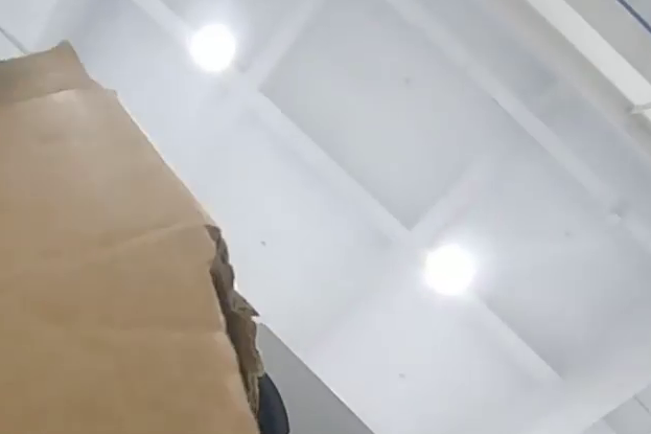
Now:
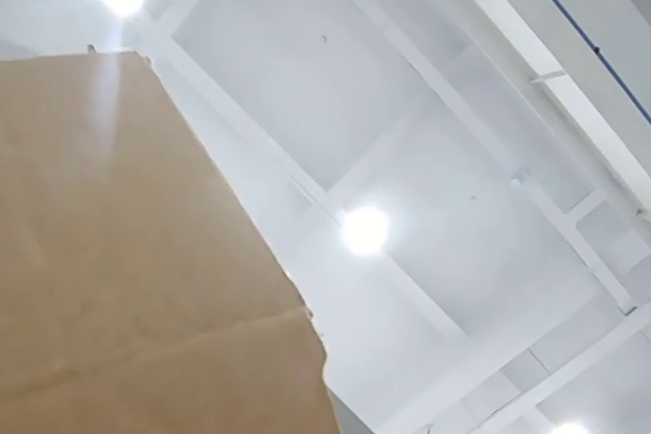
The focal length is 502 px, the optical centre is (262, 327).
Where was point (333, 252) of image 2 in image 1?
[415, 292]
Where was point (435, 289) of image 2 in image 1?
[526, 330]
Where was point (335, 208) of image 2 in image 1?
[418, 247]
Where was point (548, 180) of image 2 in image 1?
out of view
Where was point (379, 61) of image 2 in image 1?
[463, 99]
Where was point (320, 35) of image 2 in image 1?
[402, 77]
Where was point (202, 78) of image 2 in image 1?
[285, 125]
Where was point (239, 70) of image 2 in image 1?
[322, 115]
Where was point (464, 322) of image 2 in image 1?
[560, 366]
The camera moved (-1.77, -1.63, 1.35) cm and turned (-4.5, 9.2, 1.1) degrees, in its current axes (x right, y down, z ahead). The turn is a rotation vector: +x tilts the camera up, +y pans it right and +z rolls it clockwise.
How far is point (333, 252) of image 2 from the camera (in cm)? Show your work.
Same point in image 1: (415, 292)
Lens distortion: small
With the camera's turn undone = (415, 292) rotated by (4.5, -9.2, -1.1) degrees = (330, 252)
Shift in x = 330 - 333 = -3 px, too small to triangulate
Depth ≈ 657.1 cm
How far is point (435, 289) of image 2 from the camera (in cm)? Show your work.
Same point in image 1: (526, 330)
Lens distortion: small
With the camera's turn undone = (526, 330) rotated by (4.5, -9.2, -1.1) degrees = (431, 288)
Shift in x = 431 - 435 = -4 px, too small to triangulate
Depth ≈ 635.2 cm
